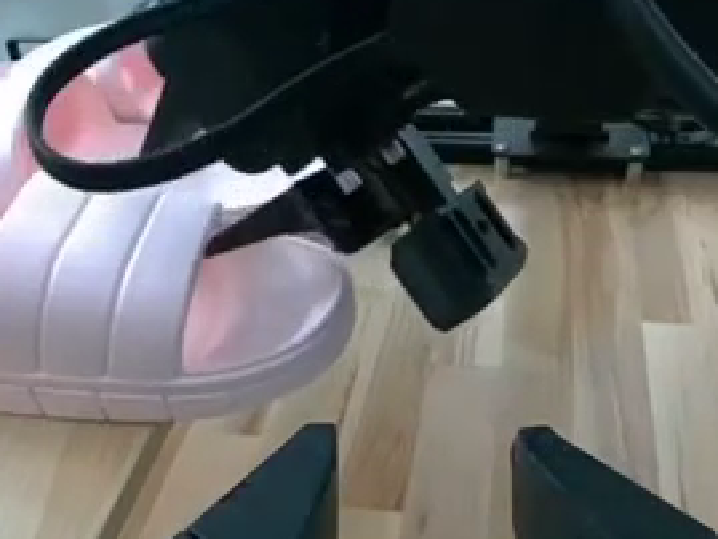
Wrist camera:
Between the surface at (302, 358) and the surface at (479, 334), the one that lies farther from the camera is the surface at (479, 334).
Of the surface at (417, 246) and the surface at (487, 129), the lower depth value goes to the surface at (417, 246).
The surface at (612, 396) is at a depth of 511 mm.
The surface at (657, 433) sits 485 mm from the camera.
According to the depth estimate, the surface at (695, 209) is 674 mm from the camera.
